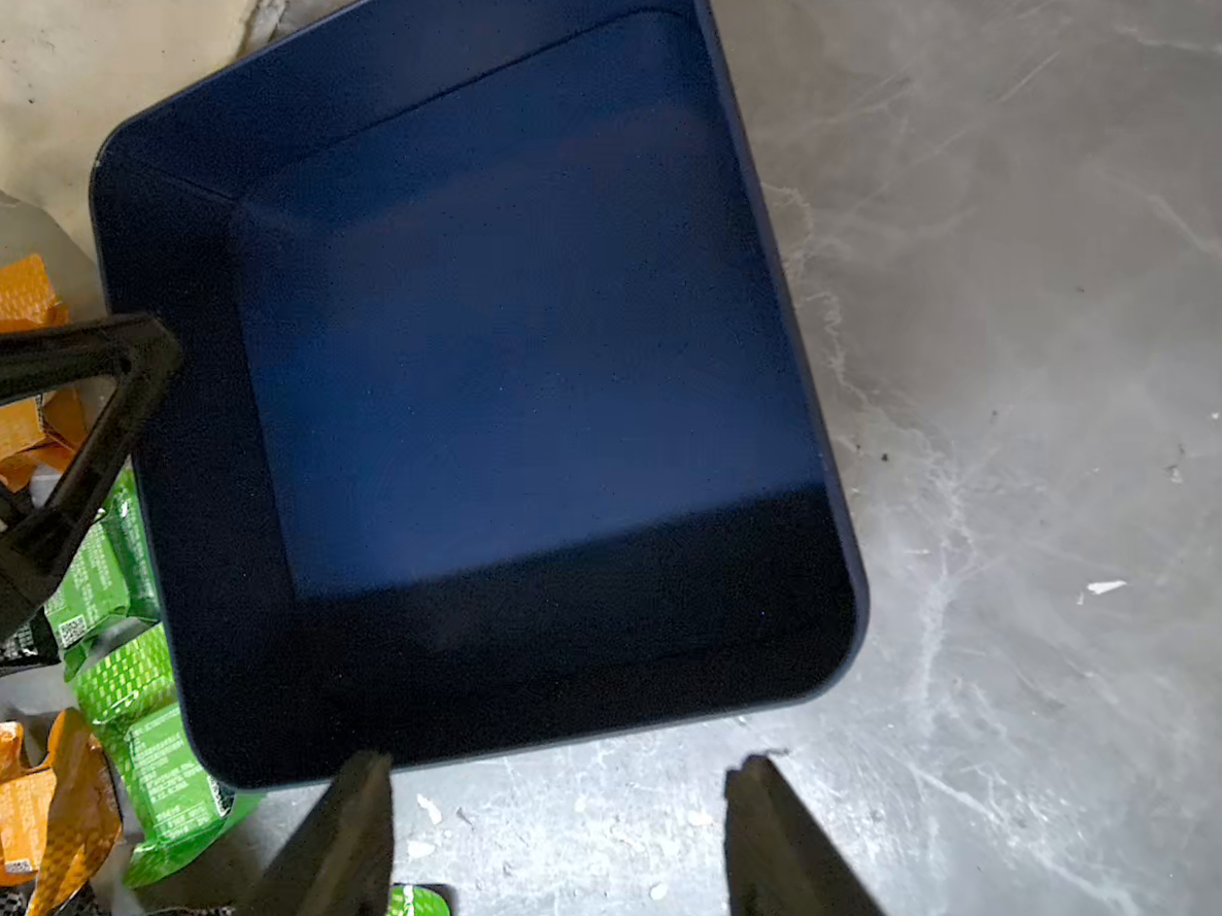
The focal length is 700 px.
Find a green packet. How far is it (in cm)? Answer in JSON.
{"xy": [185, 807], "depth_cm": 25.4}
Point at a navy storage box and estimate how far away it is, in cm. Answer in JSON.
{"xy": [495, 488], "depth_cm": 23.3}
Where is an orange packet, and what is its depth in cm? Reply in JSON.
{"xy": [40, 811], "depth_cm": 26.6}
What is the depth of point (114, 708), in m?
0.268
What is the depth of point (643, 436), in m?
0.220
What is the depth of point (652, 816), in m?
0.218
